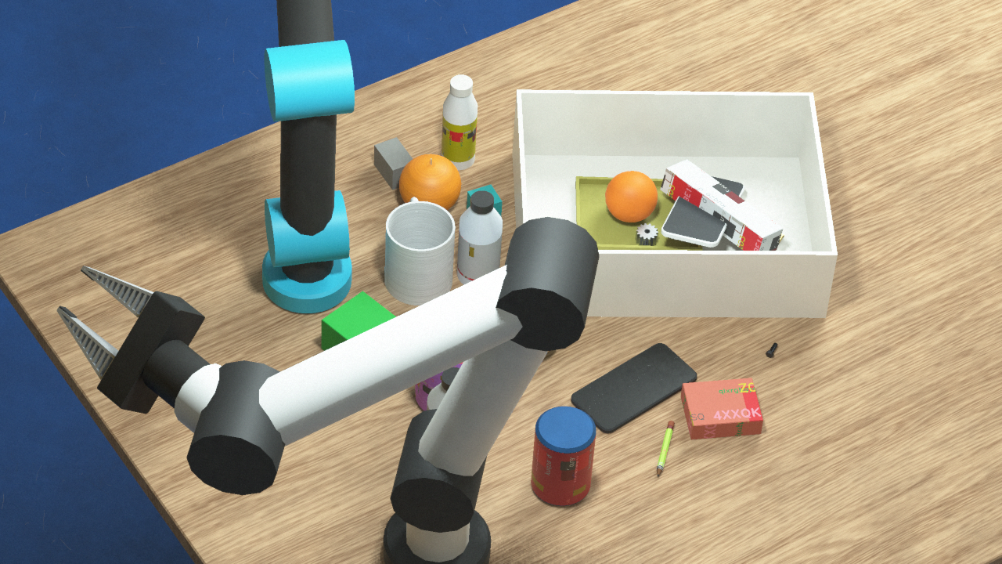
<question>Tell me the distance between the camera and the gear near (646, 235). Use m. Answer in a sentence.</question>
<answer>Along the camera's viewing axis, the gear near (646, 235) is 3.93 m out.</answer>
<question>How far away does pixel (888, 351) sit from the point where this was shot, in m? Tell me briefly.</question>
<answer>Pixel (888, 351) appears at a camera distance of 3.84 m.</answer>
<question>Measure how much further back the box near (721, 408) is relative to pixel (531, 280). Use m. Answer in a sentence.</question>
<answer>In this image, the box near (721, 408) is behind pixel (531, 280) by roughly 0.58 m.</answer>
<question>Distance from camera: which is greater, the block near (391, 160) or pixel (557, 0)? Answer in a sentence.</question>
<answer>Comparing the block near (391, 160) with pixel (557, 0), the object at greater depth is pixel (557, 0).</answer>
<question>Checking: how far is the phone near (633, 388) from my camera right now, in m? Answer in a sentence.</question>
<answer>The phone near (633, 388) has a depth from the camera of 3.77 m.</answer>
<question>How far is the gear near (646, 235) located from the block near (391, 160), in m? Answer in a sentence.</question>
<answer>The distance separating the gear near (646, 235) and the block near (391, 160) is roughly 0.36 m.</answer>
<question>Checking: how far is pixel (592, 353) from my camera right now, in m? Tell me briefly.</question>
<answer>Pixel (592, 353) is at a depth of 3.81 m.</answer>
